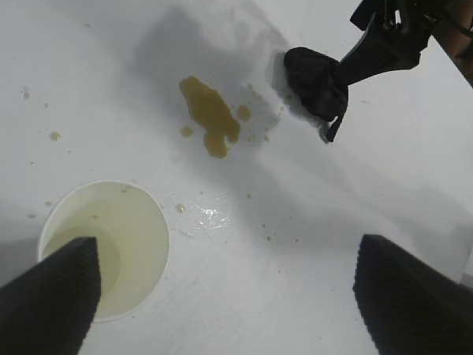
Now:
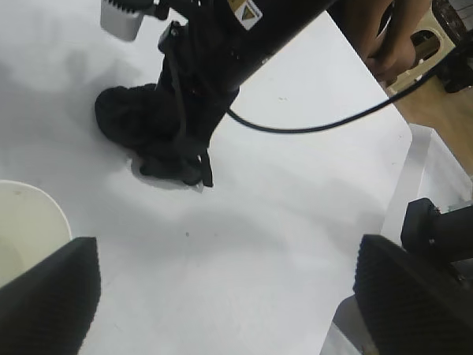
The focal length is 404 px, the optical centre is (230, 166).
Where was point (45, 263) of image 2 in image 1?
on the gripper
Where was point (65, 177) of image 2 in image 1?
[157, 177]
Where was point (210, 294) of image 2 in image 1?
[293, 300]
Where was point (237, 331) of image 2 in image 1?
[320, 341]
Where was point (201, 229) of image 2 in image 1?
[283, 234]
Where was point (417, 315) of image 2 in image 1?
on the gripper
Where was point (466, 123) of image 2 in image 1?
out of view
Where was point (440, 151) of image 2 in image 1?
out of view
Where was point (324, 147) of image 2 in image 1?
[411, 152]
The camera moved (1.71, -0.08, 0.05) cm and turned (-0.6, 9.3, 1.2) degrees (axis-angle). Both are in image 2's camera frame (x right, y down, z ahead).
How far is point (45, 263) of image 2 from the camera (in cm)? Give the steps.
In image 1: it moves with the camera, so can't triangulate
Depth by eye ~ 10.0 cm
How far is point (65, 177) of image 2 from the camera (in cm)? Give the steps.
In image 1: (157, 177)
Lens distortion: small
Without the rotation = (157, 177) rotated by (0.6, -9.3, -1.2) degrees = (87, 175)
Shift in x = 87 - 65 = 22 px
Pixels from centre = 87 - 230 = -143 px
Depth = (focal length * move right - pixels from centre * move ahead) / shift = (404 * 1.71 - (-143) * 0.05) / 22 = (690.84 - (-7.15)) / 22 = 697.99 / 22 = 31.7 cm
